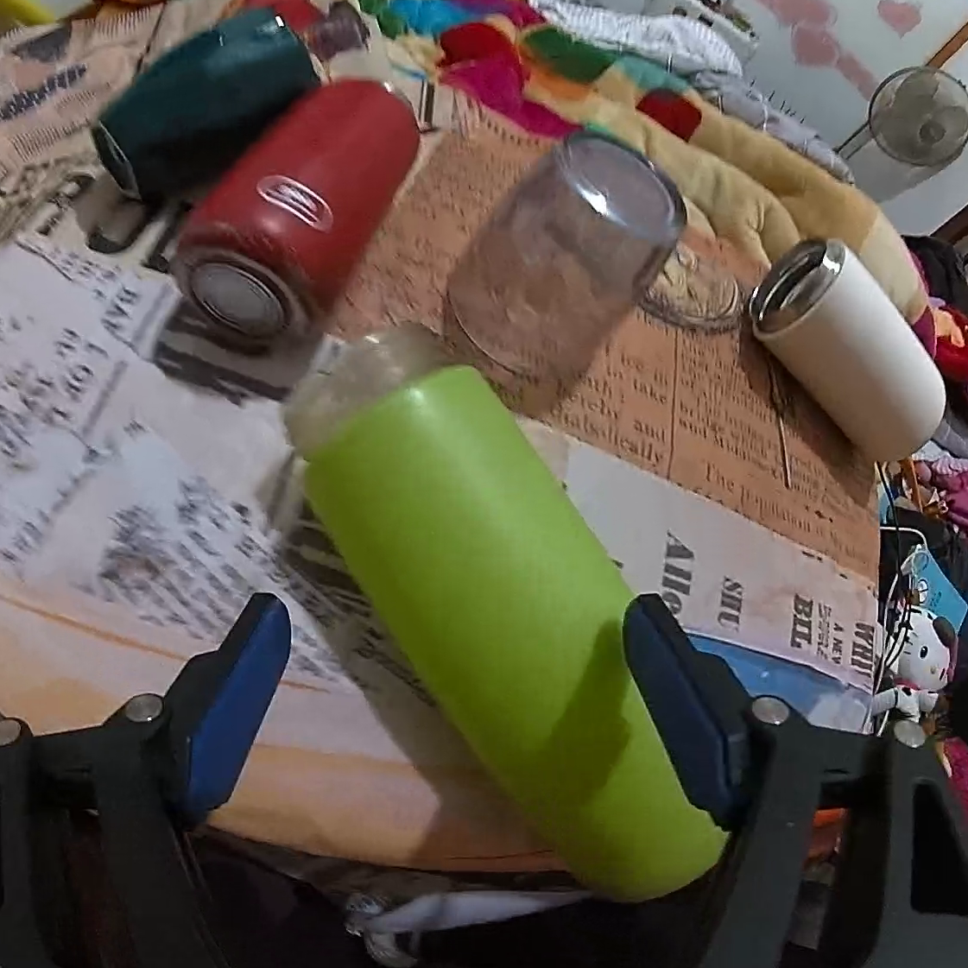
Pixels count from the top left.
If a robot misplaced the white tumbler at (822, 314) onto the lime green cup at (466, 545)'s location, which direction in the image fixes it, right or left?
right
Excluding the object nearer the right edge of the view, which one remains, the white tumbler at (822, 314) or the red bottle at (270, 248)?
the red bottle
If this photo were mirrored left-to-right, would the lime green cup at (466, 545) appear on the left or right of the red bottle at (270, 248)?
left
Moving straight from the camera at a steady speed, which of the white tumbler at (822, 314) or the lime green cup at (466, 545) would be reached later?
the white tumbler
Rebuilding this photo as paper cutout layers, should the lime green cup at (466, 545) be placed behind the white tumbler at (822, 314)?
no
